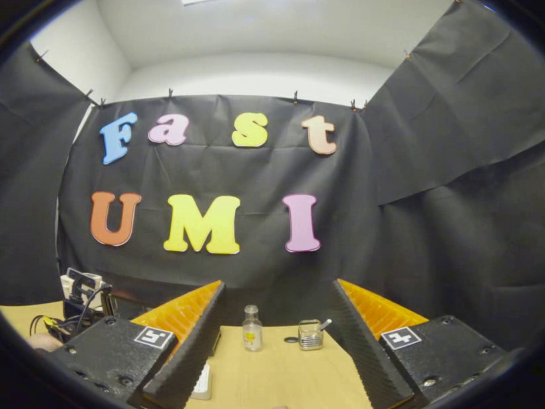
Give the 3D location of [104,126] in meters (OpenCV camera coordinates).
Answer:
(-1.048, -0.535, 0.925)

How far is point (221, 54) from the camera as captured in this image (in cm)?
177.9

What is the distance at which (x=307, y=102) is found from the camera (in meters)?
1.286

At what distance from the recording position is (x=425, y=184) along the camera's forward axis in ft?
2.444

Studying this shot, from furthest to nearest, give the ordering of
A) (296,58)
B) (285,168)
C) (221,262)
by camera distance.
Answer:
(296,58), (285,168), (221,262)

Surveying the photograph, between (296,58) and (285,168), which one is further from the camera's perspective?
(296,58)

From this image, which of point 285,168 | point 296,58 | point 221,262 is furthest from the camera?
point 296,58

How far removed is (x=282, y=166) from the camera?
1.104 meters

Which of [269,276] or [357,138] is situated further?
[357,138]

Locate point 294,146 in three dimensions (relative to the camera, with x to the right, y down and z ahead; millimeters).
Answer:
(123, -368, 1157)

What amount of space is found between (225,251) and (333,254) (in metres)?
0.534

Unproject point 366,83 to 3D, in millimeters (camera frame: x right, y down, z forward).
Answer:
(1027, -1494, 1809)

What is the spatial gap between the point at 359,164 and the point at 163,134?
3.768 ft

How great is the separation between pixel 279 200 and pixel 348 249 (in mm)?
453

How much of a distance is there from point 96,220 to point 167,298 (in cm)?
57.2

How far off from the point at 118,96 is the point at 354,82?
8.254 feet

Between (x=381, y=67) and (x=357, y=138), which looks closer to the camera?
(x=357, y=138)

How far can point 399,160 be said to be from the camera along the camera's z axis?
92.4cm

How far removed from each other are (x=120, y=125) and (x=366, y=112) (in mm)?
1600

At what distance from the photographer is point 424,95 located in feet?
2.244

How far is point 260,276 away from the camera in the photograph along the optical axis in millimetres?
929

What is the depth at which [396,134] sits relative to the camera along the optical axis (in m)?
0.940

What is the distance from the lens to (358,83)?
70.35 inches
